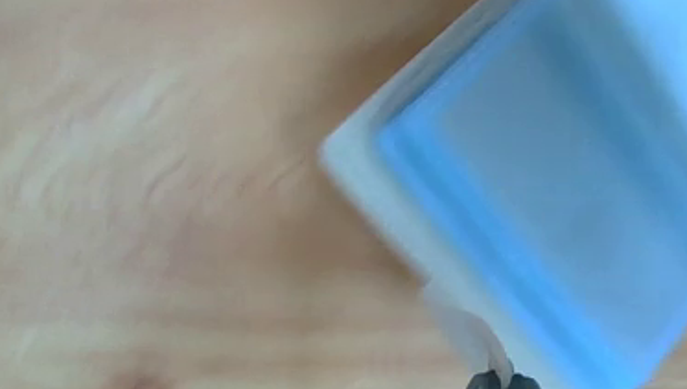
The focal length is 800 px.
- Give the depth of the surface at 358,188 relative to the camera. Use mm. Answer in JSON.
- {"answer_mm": 210}
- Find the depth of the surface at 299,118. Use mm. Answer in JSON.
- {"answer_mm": 208}
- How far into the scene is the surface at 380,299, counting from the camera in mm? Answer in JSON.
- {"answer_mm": 216}
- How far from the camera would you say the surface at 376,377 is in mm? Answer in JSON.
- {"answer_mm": 219}
